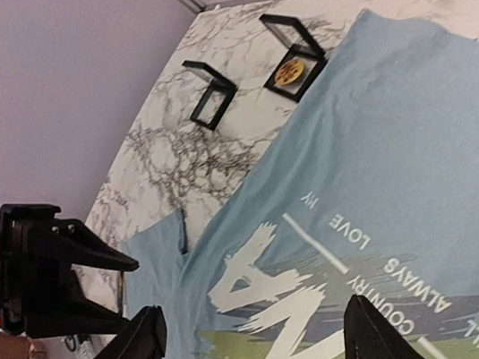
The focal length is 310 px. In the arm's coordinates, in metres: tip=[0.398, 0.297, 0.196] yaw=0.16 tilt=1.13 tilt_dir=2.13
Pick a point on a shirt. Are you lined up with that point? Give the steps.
Shirt: pixel (412, 159)
Going straight down, the gripper lands at: (385, 315)
Gap right in the image ≈ 0.051 m
Gap up in the image ≈ 0.129 m
Image right, in the arm's axes = (cos(yaw), sin(yaw)) = (cos(0.16), sin(0.16)) = (0.987, 0.159)
Image up, in the arm's axes = (-sin(yaw), cos(yaw)) = (-0.159, 0.987)
Move = gap right × image right + gap up × image up = 0.051 × (0.987, 0.159) + 0.129 × (-0.159, 0.987) = (0.030, 0.135) m
New position = tip + move = (0.398, 0.297) + (0.030, 0.135) = (0.428, 0.432) m
Length of the move = √(0.030² + 0.135²) = 0.138 m
Lined up (within 0.02 m)? 0.138 ≥ 0.02, so no
